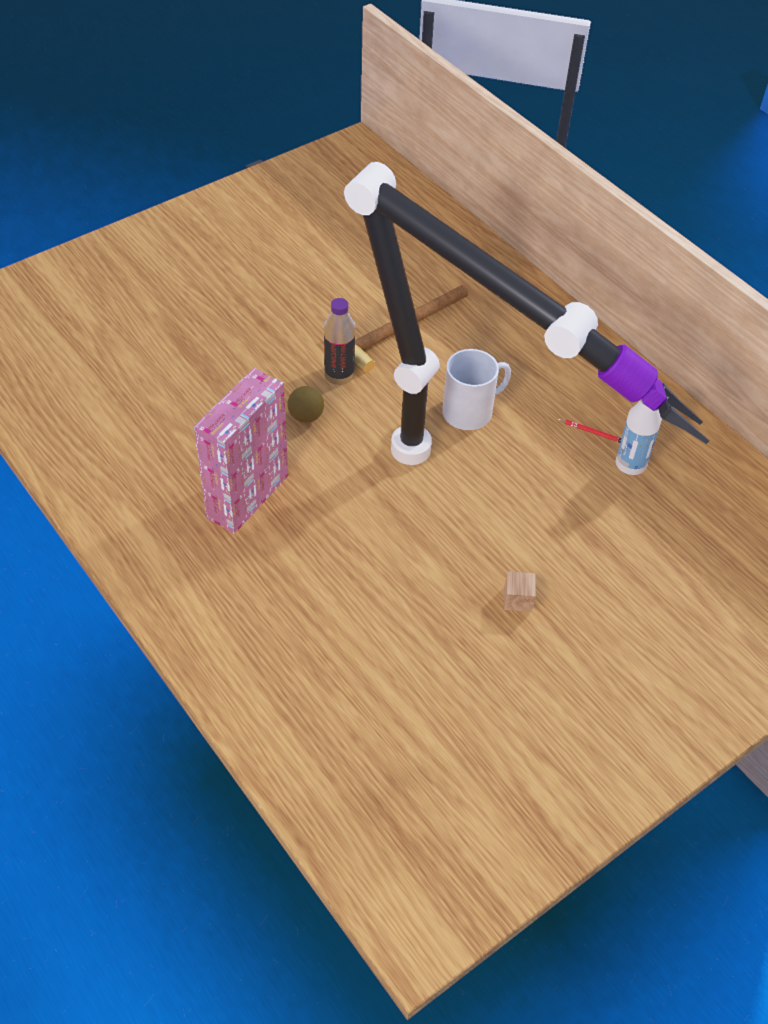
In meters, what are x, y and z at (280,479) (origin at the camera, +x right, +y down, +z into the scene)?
(-0.174, -0.055, 2.031)

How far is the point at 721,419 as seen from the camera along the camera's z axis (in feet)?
7.137

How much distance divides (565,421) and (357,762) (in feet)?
2.473

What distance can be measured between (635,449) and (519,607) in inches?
14.08

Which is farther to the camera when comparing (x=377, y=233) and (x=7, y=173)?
(x=7, y=173)

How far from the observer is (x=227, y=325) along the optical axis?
2275mm

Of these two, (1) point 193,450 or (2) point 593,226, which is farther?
(2) point 593,226

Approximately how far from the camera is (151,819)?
100.50 inches

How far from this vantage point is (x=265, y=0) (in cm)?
458.0

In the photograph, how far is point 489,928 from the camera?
5.213 ft

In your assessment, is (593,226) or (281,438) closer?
(281,438)

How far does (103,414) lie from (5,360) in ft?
0.767

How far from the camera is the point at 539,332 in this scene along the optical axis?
7.514 ft

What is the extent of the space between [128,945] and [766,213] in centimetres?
291.9

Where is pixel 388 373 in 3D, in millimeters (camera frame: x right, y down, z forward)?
(8, -253, 2211)

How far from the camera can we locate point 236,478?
6.185ft

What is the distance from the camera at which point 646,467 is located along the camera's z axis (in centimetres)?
208.5
